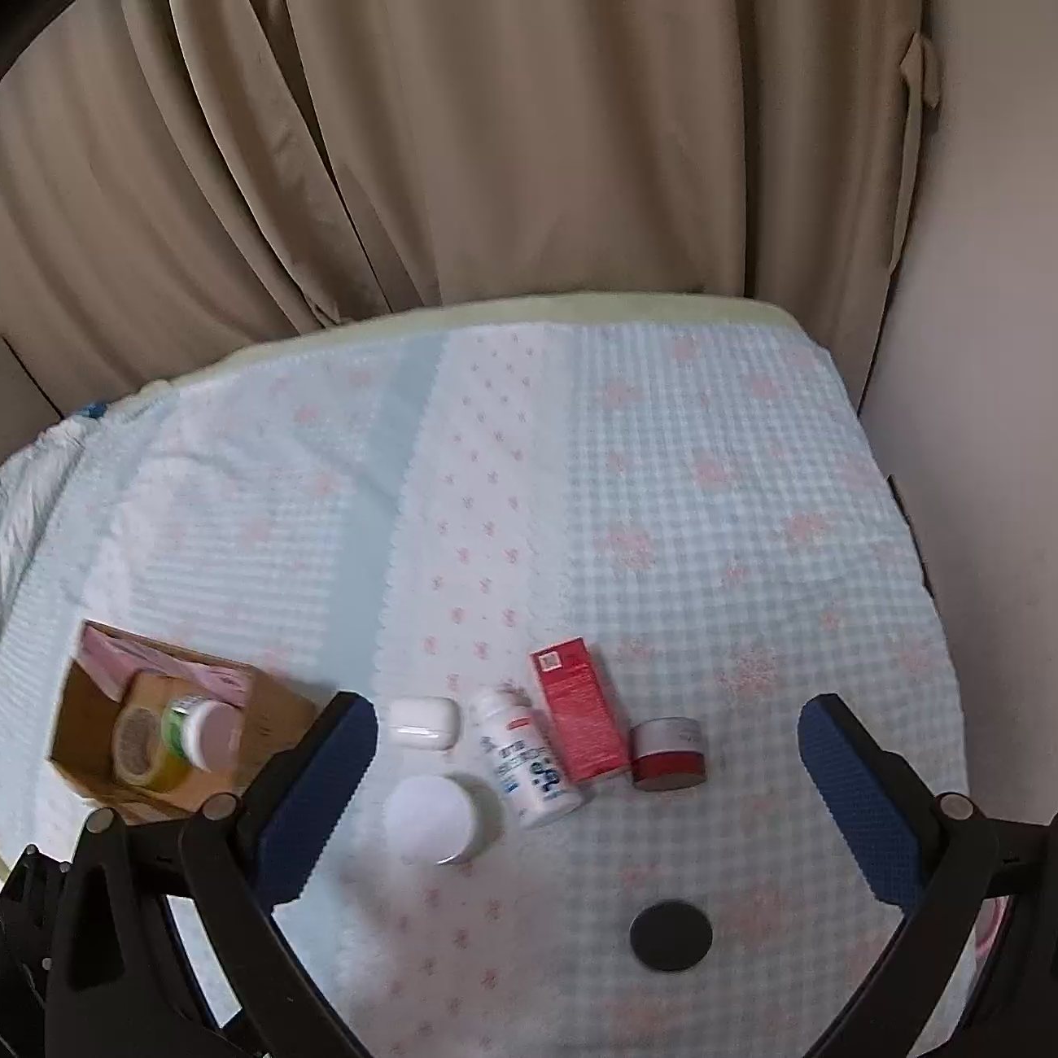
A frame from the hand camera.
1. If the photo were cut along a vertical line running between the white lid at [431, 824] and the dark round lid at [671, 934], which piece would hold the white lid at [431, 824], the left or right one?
left
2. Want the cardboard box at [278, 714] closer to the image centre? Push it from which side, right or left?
left
